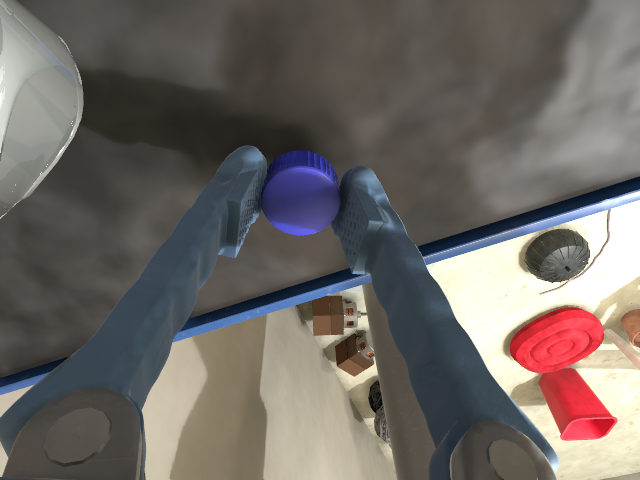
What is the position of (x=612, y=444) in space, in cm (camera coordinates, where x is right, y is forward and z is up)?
(177.1, 239.3, -123.8)

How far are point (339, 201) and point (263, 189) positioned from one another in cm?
3.2

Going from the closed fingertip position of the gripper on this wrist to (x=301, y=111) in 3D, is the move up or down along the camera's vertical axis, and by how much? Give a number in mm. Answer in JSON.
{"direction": "up", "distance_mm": 44}

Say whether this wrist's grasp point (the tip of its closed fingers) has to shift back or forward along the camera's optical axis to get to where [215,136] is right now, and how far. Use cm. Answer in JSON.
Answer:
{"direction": "forward", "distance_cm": 3.3}

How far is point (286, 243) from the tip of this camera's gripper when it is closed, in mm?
80

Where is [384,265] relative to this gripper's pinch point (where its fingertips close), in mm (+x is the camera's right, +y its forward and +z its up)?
(31, -40, -30)

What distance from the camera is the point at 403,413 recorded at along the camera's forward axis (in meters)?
0.785

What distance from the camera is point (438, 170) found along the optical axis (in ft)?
0.736

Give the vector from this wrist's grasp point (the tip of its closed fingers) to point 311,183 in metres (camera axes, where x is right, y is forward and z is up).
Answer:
(0.005, -0.015, 0.001)

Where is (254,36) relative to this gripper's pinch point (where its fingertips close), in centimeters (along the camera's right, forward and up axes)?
(-2.2, 0.6, 7.2)

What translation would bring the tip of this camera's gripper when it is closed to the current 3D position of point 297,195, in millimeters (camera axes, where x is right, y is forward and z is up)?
(-1, -12, -3)

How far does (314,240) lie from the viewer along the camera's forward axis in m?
0.250

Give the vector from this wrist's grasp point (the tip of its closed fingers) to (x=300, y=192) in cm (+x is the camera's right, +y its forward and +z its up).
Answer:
(0.1, -1.3, -0.2)

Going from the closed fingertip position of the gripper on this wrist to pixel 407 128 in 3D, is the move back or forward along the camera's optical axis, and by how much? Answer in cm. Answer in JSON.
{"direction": "forward", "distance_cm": 3.4}

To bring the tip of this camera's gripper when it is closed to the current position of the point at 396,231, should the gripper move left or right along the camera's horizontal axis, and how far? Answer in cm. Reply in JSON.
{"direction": "right", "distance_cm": 3.6}

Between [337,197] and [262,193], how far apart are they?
31 millimetres

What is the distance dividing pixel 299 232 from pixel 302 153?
3.4 cm

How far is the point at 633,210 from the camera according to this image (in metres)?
1.405

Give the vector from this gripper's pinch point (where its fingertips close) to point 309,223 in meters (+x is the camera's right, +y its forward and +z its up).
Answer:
(0.004, -0.004, -0.015)

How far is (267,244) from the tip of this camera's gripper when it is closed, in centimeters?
8.2
